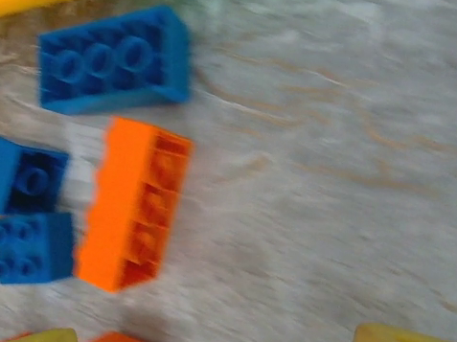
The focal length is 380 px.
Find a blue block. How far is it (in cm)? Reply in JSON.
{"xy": [126, 60], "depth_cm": 14.8}
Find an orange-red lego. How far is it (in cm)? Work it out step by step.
Location: (139, 180)
Endpoints: (108, 291), (153, 125)
Span in pixels = √((153 − 108)² + (291 − 125)²) = 172 px
Actual span ≈ 6.3 cm
Depth = focal length × actual span / span in pixels = 380 × 6.3 / 172 = 13.9 cm
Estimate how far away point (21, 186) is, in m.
0.165
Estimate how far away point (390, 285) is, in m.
0.133
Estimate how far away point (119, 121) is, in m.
0.138
